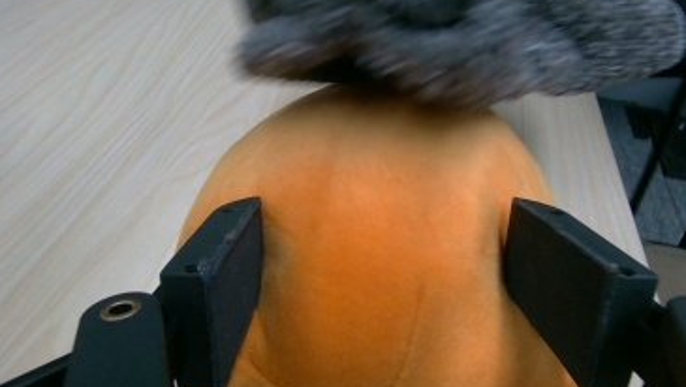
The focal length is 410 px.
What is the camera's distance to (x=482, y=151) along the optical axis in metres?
0.10

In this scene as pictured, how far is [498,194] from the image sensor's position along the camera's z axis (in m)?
0.10

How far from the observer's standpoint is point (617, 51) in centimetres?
12.4

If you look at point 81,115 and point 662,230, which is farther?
point 662,230

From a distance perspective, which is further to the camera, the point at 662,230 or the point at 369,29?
the point at 662,230

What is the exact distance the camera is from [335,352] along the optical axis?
9.0cm

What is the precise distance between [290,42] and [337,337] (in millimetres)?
75

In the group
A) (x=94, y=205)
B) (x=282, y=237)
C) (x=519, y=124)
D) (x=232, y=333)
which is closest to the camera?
(x=232, y=333)

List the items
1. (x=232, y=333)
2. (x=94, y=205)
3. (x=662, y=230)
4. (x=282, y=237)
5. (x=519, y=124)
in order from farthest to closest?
(x=662, y=230)
(x=519, y=124)
(x=94, y=205)
(x=282, y=237)
(x=232, y=333)

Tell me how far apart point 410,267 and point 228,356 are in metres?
0.04

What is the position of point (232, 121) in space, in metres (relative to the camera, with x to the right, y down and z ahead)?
(-0.074, -0.048, 0.273)

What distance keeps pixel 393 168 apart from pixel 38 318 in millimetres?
180

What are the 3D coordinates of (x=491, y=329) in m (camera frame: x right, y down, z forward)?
(0.033, 0.030, 0.088)

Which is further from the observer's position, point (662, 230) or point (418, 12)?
point (662, 230)

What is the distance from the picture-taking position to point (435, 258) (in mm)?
90

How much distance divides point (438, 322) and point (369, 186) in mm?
34

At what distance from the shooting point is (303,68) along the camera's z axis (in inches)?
4.47

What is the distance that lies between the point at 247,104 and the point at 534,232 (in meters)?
0.24

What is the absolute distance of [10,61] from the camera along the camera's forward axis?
33.3 centimetres

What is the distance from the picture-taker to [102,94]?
0.30 meters

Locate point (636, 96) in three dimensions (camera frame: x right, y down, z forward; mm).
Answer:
(962, -317, 1316)

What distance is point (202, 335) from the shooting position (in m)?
0.07

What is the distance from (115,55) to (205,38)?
7.3cm
